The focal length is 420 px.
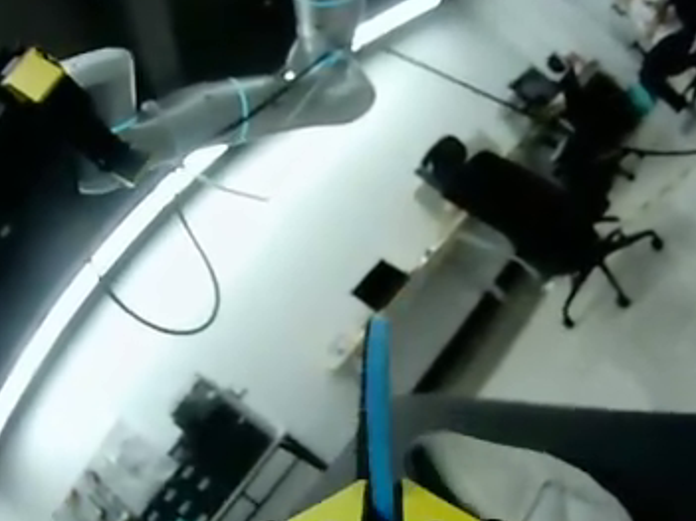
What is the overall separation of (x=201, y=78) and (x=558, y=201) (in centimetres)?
285.4

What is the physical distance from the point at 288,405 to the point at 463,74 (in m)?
3.460

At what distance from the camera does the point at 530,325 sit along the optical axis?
7.708ft

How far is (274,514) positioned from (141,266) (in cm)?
211.4

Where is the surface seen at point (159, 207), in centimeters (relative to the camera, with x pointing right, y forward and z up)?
(-140.4, 290.3, 43.5)

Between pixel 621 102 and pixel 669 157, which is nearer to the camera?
pixel 669 157

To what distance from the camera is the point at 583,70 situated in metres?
3.512

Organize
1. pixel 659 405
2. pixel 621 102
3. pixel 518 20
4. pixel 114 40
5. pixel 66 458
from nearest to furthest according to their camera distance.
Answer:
1. pixel 659 405
2. pixel 114 40
3. pixel 66 458
4. pixel 621 102
5. pixel 518 20

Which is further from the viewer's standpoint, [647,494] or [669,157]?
[669,157]

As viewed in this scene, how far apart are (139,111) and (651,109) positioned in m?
4.530

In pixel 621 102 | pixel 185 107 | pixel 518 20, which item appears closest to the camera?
pixel 185 107

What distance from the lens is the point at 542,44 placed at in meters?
3.848

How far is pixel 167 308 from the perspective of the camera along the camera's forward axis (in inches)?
114.51

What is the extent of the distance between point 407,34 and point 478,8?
1.045 metres

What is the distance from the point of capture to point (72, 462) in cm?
248.5

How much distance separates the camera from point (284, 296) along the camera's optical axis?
3.014m

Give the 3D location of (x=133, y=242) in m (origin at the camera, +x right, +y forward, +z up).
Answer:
(-1.699, 3.030, 0.192)

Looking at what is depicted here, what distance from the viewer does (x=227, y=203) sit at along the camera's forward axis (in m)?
3.212

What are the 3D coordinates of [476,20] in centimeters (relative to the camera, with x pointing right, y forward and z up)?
(138.5, 412.4, 283.8)

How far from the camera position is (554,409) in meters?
0.272

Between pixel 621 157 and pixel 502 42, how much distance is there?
2083 mm

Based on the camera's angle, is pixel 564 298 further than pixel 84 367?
No

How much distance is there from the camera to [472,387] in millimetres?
2417
